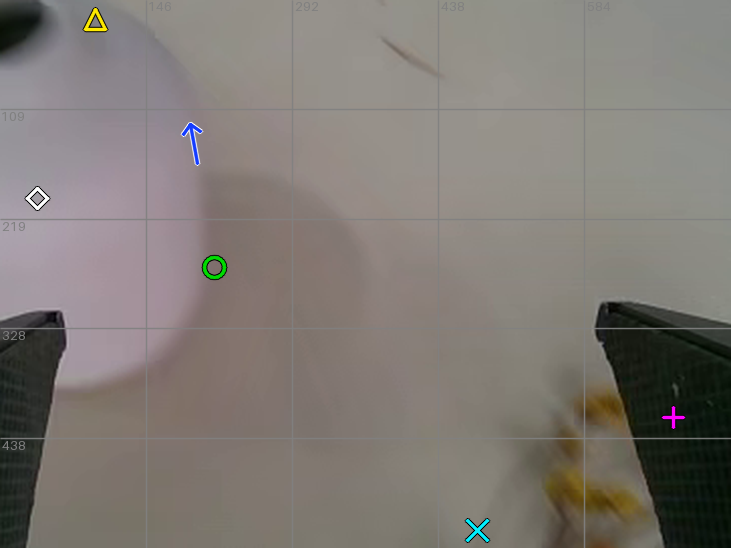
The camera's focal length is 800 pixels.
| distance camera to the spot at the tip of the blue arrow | 16.9 cm. |
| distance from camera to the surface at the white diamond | 14.1 cm. |
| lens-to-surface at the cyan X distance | 19.6 cm. |
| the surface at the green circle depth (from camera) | 21.1 cm. |
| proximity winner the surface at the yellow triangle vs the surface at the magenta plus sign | The surface at the magenta plus sign. |
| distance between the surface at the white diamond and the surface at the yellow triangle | 3.8 cm. |
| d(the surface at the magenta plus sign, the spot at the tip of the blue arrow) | 11.6 cm. |
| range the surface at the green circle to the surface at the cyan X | 9.4 cm. |
